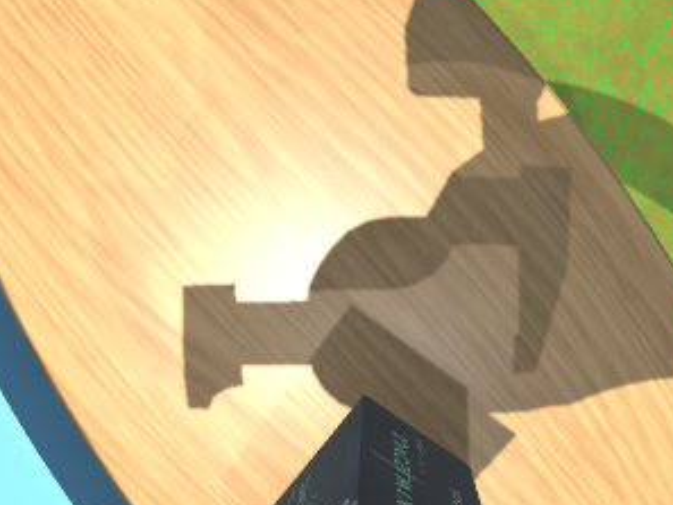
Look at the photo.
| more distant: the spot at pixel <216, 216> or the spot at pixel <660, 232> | The spot at pixel <660, 232>. |
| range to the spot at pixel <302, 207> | 158 mm. |
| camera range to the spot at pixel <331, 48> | 151 mm. |
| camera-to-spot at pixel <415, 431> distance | 161 mm. |
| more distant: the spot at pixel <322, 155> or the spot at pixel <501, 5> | The spot at pixel <501, 5>. |
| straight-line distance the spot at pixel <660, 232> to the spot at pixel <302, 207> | 930 mm. |
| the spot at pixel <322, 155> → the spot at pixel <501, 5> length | 847 mm. |
